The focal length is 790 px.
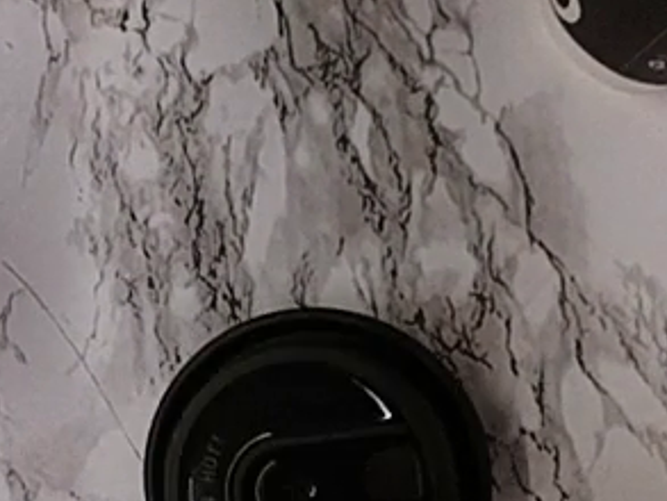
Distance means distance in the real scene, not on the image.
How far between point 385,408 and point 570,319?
0.225 ft

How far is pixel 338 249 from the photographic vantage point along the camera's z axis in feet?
0.71

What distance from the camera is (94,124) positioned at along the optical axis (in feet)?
0.72

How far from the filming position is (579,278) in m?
0.22

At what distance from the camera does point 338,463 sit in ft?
0.59

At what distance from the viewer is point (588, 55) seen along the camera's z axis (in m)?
0.22

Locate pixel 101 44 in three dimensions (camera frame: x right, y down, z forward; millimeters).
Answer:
(-71, -61, 225)

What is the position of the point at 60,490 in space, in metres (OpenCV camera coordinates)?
(-0.076, 0.065, 0.201)

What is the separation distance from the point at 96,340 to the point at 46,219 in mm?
37

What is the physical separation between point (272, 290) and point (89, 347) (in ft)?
0.17

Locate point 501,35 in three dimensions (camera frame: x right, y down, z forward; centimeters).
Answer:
(5.2, -6.7, 23.4)

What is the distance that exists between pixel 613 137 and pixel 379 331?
10.1cm

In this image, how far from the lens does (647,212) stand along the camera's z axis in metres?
0.23

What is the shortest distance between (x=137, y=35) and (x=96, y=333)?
3.49 inches

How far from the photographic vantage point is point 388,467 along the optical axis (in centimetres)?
18.1

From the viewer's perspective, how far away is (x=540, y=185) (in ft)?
0.74

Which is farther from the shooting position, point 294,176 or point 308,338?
point 294,176

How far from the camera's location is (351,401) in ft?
0.60

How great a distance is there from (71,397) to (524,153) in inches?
5.80

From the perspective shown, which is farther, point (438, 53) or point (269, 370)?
point (438, 53)
